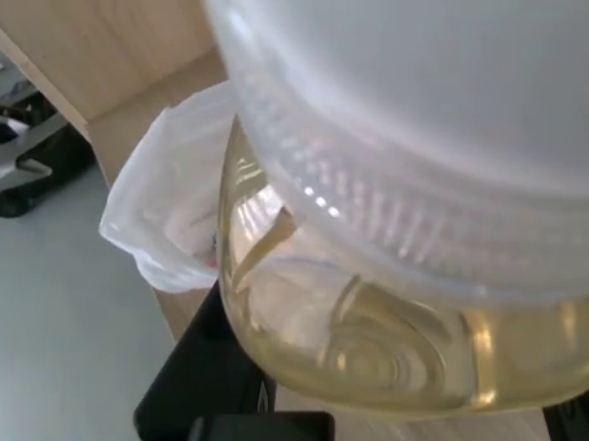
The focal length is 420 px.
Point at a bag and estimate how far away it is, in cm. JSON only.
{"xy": [158, 221], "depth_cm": 44.0}
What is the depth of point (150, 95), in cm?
69.6
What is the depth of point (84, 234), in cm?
162.3
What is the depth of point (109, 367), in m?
1.253
